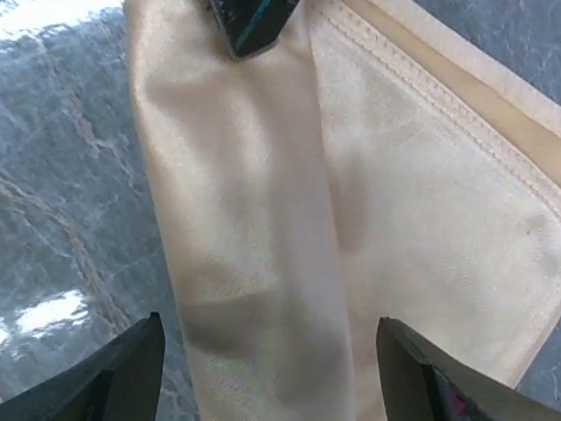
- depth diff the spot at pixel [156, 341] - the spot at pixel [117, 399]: 4 cm
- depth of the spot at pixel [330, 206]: 16 cm
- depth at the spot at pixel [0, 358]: 16 cm
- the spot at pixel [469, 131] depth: 18 cm
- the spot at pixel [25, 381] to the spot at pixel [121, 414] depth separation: 6 cm
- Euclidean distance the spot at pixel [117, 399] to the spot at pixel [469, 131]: 14 cm
